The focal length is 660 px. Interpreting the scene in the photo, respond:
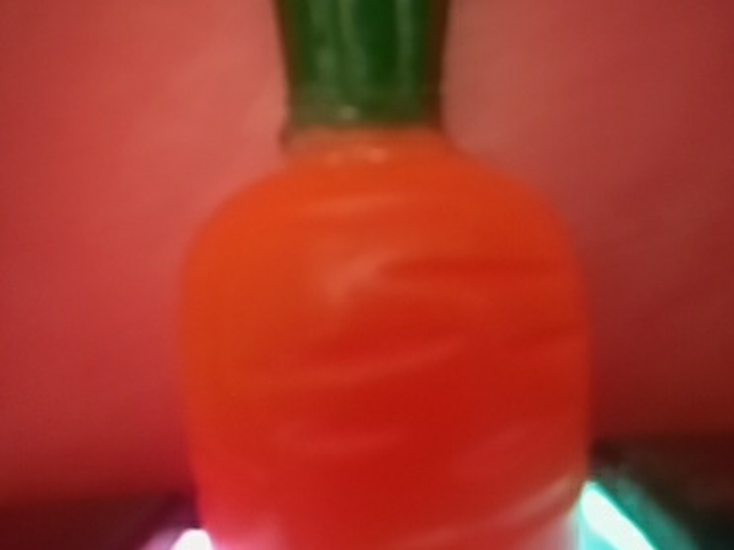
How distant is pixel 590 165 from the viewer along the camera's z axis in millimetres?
76

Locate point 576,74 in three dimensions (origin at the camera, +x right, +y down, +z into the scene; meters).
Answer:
(0.024, -0.024, 0.076)

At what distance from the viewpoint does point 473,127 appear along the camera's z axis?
76 millimetres

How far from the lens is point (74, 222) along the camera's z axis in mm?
80

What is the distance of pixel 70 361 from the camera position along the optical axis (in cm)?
8.0

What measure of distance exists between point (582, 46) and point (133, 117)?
2.11 inches

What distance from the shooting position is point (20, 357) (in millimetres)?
81

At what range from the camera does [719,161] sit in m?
0.076

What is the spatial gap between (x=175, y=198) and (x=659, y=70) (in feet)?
0.195

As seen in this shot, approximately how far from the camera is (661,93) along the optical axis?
2.98 inches

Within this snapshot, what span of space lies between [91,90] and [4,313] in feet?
0.096

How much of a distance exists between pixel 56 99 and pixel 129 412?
39 millimetres

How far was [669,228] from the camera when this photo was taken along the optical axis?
0.076m

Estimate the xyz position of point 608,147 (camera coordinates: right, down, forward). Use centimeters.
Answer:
(2.8, -1.5, 7.6)

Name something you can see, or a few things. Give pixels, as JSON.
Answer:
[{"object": "carrot", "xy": [384, 440]}]
